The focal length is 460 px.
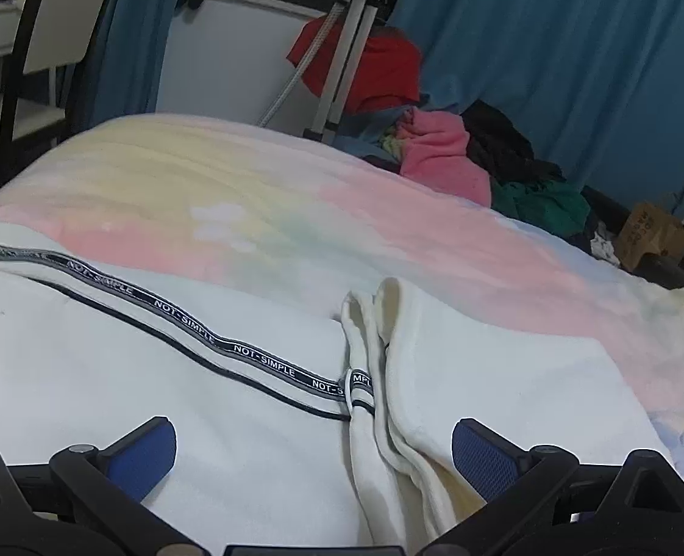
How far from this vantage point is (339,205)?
62.9 centimetres

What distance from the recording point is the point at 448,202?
744 millimetres

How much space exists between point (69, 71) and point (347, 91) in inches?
46.91

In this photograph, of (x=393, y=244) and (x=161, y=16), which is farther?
(x=161, y=16)

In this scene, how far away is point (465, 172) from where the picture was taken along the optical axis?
60.08 inches

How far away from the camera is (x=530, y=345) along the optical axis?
16.85 inches

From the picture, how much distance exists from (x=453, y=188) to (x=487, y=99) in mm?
609

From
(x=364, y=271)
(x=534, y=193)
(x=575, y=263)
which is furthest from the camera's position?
(x=534, y=193)

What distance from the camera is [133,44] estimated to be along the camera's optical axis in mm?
1645

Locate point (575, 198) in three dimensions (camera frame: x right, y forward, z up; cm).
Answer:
(81.5, 145.2, 28.6)

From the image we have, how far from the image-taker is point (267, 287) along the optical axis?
0.44 metres

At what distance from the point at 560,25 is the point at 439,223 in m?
1.55

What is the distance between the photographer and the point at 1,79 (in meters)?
1.52

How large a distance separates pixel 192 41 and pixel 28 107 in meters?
0.76

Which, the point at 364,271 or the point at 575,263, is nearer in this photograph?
the point at 364,271

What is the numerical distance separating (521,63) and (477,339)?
5.729 feet

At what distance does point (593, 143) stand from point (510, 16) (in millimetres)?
682

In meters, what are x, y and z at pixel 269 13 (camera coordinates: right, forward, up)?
(-0.286, 1.699, 1.112)

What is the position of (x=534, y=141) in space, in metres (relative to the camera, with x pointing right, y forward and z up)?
(0.856, 1.866, 0.608)

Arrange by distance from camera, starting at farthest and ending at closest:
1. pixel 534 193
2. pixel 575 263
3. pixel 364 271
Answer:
1. pixel 534 193
2. pixel 575 263
3. pixel 364 271

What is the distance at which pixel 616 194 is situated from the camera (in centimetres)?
195.1

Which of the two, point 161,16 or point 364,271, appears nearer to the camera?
point 364,271

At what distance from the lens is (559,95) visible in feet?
5.75
